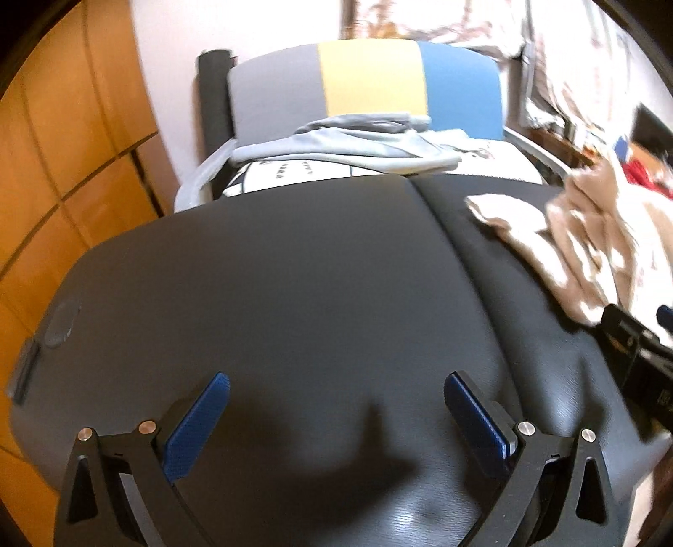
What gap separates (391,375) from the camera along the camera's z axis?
0.637 feet

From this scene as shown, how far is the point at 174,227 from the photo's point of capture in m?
0.416

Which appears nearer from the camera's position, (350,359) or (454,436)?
(454,436)

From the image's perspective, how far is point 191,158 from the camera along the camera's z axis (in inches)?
44.80

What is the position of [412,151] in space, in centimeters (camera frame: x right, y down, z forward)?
(23.9, -44.0, 68.4)

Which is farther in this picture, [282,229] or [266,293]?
[282,229]

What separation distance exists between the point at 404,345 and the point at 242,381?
142 millimetres

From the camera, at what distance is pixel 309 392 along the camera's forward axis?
19.3 centimetres

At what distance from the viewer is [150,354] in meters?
0.233

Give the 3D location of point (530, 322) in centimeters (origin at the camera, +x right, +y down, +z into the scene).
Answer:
(18.6, 2.6, 19.5)

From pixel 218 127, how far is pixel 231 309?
3.429ft

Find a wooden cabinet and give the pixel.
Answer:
(63, 168)

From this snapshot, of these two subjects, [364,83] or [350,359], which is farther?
[364,83]

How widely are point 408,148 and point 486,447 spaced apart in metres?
0.821

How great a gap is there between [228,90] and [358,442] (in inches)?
48.53

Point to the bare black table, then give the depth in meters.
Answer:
(294, 273), 0.287 meters

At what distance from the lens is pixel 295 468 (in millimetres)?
154

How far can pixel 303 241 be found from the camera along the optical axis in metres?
0.323

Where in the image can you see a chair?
[370, 80]

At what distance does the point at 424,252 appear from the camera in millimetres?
283
